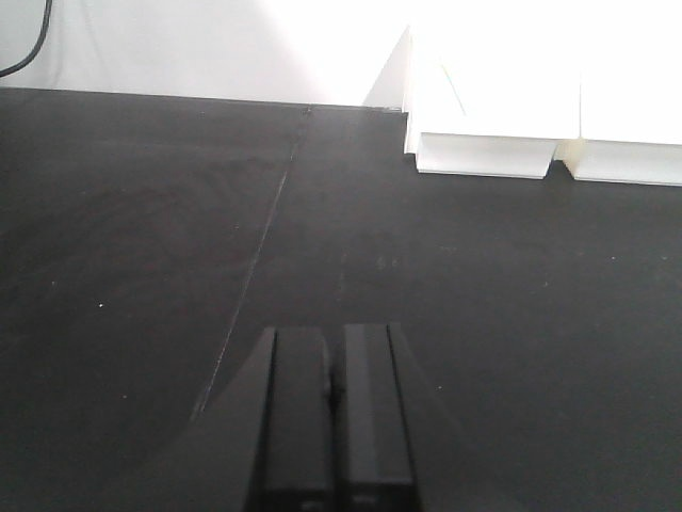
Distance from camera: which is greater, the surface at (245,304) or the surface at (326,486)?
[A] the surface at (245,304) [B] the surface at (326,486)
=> A
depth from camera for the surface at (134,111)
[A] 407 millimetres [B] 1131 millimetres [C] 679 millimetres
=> C
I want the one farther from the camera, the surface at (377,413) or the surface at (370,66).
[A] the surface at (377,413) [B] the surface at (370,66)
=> B
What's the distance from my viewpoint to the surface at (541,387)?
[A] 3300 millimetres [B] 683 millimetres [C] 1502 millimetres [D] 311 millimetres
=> D
